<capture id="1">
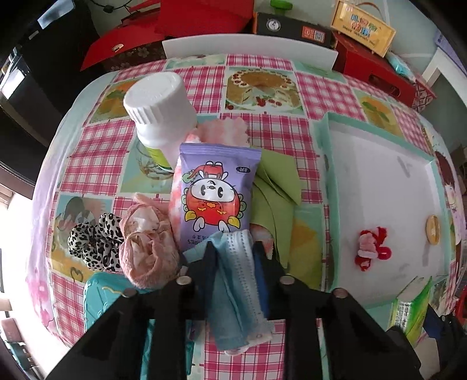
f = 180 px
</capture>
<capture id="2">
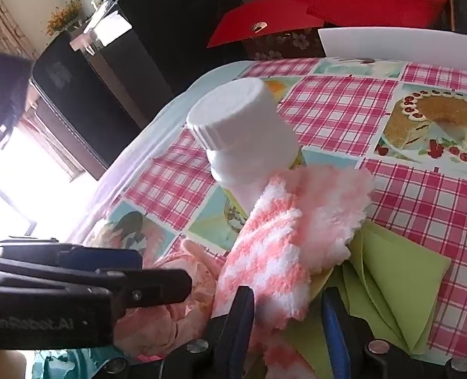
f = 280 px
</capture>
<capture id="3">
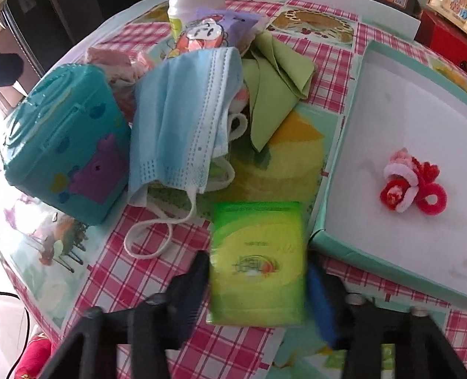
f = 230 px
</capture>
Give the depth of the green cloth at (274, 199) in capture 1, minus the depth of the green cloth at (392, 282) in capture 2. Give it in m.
0.046
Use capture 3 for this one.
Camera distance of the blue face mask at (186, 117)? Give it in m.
0.115
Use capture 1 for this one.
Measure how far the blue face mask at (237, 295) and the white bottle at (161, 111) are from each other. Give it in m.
0.133
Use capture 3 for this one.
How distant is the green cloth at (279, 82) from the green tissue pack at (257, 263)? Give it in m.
0.130
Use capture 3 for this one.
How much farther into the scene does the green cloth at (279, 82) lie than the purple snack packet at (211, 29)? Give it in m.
0.027
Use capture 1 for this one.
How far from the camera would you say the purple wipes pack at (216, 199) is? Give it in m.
0.122
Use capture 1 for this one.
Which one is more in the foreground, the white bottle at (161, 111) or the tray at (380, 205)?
white bottle
